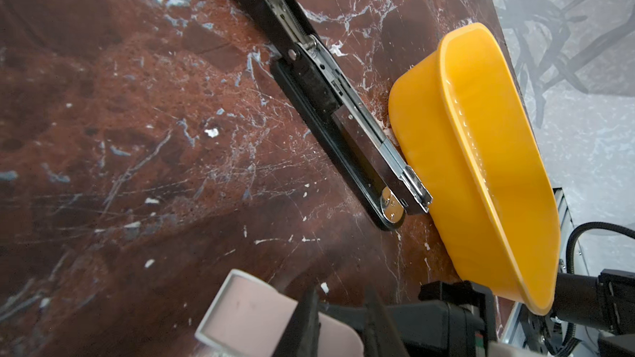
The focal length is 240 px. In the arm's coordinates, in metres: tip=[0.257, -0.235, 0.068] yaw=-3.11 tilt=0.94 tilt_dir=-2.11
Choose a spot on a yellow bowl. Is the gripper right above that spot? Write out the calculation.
Yellow bowl: at (474, 129)
Where the gripper would land: (276, 279)
Error right in the picture ≈ 0.252 m
Error up in the picture ≈ 0.145 m
Picture right, in the arm's axes = (cos(yaw), sin(yaw)) = (cos(-3.11), sin(-3.11)) = (-1.000, -0.032)
Picture up, in the arm's axes = (-sin(yaw), cos(yaw)) = (0.032, -1.000)
Move = error right × picture right + error up × picture up = 0.252 × (-1.000, -0.032) + 0.145 × (0.032, -1.000) = (-0.247, -0.153) m
New position = tip + move = (0.257, -0.235) + (-0.247, -0.153) = (0.010, -0.388) m
Length of the move = √((-0.247)² + (-0.153)²) = 0.291 m
Lined up (within 0.02 m)? 0.291 ≥ 0.02, so no
